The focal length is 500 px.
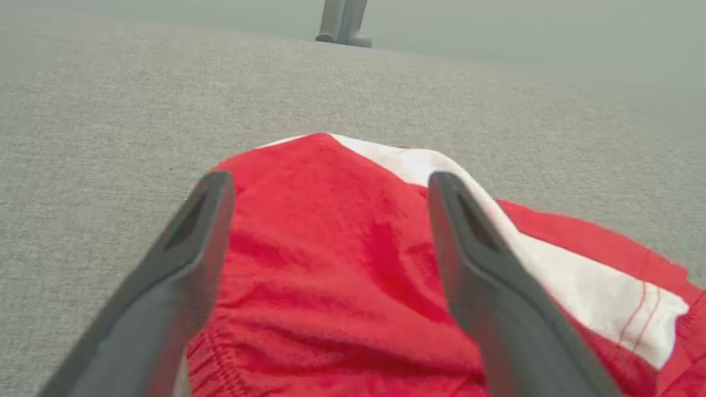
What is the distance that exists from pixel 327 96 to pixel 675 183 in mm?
268

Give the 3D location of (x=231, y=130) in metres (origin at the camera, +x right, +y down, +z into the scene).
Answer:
(-0.077, -0.044, 0.306)

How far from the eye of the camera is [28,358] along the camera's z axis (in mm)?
185

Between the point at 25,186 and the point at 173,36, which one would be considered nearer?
the point at 25,186

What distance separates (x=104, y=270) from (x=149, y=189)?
55 mm

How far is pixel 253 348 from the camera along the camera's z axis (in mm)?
161

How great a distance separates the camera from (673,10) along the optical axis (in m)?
0.874

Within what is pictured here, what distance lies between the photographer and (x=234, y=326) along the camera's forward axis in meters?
0.161

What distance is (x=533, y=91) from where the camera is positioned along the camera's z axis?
1.509 feet

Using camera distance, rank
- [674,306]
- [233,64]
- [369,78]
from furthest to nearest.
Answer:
[369,78] → [233,64] → [674,306]

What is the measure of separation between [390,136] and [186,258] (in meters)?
0.269

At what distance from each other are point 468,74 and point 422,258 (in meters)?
0.294

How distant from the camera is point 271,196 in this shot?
223 millimetres

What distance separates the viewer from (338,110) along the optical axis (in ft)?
1.152

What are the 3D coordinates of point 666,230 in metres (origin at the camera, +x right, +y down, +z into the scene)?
(0.203, 0.020, 0.332)

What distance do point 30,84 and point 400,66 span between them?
29.3 cm

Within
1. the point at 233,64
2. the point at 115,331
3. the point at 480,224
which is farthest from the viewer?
the point at 233,64

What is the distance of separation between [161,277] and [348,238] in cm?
14.5

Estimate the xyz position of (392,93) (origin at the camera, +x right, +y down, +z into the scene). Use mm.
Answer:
(32, -83, 387)

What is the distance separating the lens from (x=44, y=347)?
7.43 inches

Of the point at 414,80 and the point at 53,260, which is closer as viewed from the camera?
the point at 53,260

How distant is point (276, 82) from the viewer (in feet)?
1.192

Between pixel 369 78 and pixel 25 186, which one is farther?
pixel 369 78
